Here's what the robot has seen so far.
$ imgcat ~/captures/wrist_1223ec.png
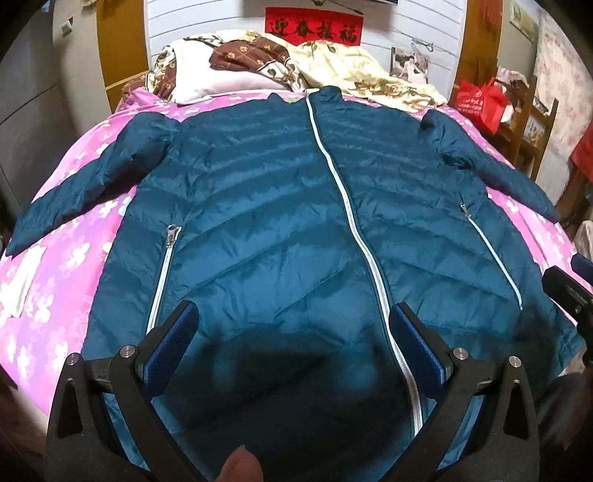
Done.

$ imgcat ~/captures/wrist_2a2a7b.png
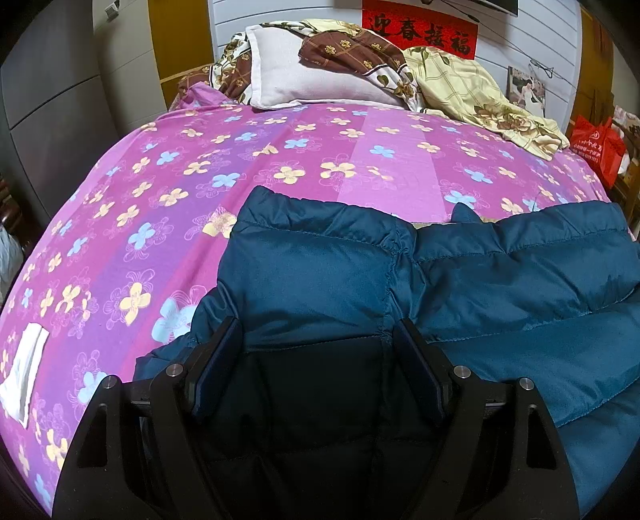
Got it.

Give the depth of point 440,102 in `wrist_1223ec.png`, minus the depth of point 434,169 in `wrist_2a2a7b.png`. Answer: 458 mm
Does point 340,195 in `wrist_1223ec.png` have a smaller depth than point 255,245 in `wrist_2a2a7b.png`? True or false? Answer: False
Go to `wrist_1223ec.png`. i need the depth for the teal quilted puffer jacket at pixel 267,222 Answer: Approx. 209 mm
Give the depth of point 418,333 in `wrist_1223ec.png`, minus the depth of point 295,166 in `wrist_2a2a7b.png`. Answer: -219 mm
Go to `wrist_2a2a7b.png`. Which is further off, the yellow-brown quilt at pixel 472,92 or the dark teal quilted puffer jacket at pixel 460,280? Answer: The yellow-brown quilt
